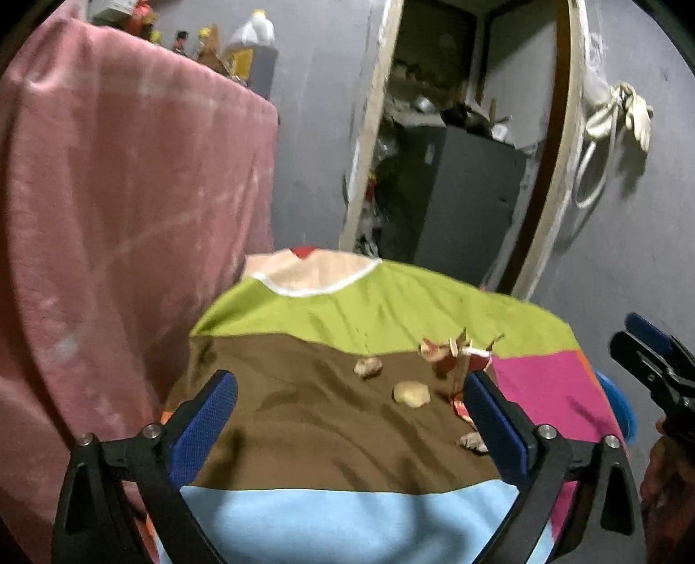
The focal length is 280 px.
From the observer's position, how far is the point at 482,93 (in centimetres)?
137.8

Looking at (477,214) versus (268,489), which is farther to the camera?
(477,214)

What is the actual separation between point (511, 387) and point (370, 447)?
162mm

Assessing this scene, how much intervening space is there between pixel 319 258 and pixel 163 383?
0.229 m

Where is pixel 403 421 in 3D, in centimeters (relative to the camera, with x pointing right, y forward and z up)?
(4.1, 17.7, -10.0)

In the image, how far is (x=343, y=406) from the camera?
0.599 ft

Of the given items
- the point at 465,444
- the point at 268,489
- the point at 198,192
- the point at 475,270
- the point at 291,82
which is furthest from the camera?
the point at 475,270

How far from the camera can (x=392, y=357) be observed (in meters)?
0.247

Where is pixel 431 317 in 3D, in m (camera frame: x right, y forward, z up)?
(0.098, 0.310, -0.041)

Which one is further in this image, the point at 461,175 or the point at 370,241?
the point at 370,241

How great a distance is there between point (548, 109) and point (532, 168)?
33.7cm

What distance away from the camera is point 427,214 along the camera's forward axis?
43.50 inches

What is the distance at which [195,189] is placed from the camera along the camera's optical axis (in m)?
0.214

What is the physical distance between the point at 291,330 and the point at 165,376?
144 mm

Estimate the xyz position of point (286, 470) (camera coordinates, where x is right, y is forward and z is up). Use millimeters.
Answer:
(-35, 125, -106)

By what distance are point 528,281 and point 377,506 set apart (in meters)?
1.047

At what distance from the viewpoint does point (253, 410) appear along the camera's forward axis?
152mm

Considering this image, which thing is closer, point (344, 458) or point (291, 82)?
point (344, 458)

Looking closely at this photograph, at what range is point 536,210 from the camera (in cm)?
83.5

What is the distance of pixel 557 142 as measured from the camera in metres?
0.683

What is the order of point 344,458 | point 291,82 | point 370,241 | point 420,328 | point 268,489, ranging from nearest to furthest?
point 268,489 → point 344,458 → point 420,328 → point 291,82 → point 370,241

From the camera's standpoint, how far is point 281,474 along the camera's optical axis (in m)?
0.122

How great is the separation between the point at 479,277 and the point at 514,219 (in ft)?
1.158
